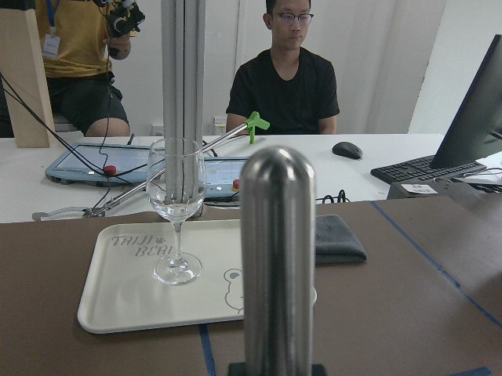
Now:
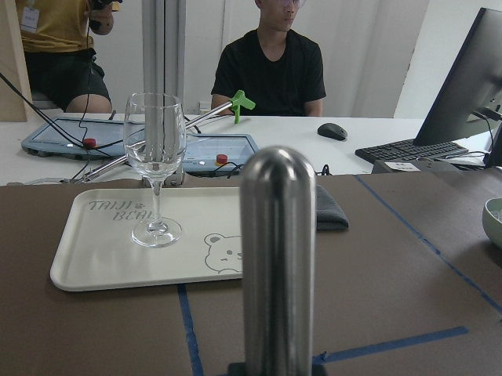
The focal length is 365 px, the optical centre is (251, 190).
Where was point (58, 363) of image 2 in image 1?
out of view
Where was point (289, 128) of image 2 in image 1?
[303, 147]
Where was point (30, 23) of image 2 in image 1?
[52, 50]
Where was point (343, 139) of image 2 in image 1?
[358, 157]
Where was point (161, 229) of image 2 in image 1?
[182, 265]
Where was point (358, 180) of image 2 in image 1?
[375, 207]
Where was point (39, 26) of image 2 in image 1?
[60, 52]
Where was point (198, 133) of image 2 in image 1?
[215, 156]
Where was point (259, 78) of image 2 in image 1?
[273, 97]
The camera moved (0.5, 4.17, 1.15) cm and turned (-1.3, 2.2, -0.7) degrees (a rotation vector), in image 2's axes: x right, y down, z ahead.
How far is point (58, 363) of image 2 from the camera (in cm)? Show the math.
Match in image 1: out of view, so can't triangulate
Estimated depth ≈ 34.0 cm
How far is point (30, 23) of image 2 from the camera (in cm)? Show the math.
Match in image 1: (52, 50)
Lens distortion: small
Without the rotation = (52, 50) rotated by (1.3, -2.2, 0.7) degrees = (33, 35)
Parallax in y = 35 - 23 = 12 px
Pixels from centre = 35 - 190 = -155 px
Depth = (focal length · move down - pixels from centre · move ahead) / parallax = (365 · 4.17 - (-155) · 1.15) / 12 = (1522.05 - (-178.25)) / 12 = 1700.3 / 12 = 141.7 cm
